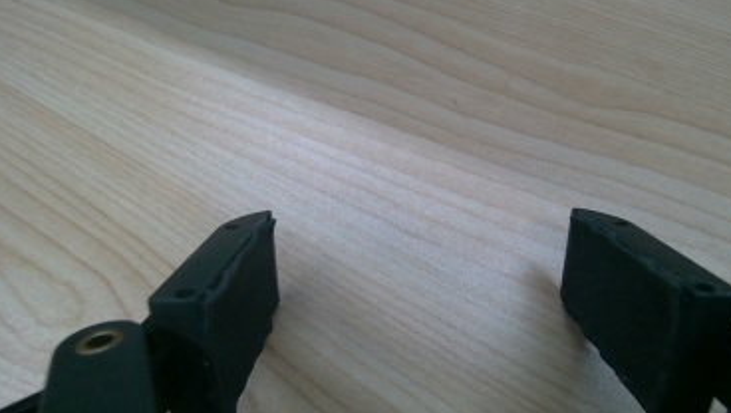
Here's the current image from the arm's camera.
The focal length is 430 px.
The nearer to the camera, of the surface at [648, 352] and the surface at [426, 215], is the surface at [648, 352].
In the real scene, the surface at [394, 348] and the surface at [261, 70] are separated by 10 cm, point to point.
Measured in 3D, the distance from the surface at [426, 215] to the surface at [648, 352] is 6 cm.
Between the surface at [632, 20] and the surface at [298, 26], the distance is 13 cm.
The range from the camera to the surface at [632, 20] is 16 cm.
From the viewpoint of this photo, the surface at [394, 348] is 10 cm away.
The distance from the camera to the surface at [650, 141] comes out to 13 cm.
From the lens, the surface at [261, 70] is about 15 cm away.
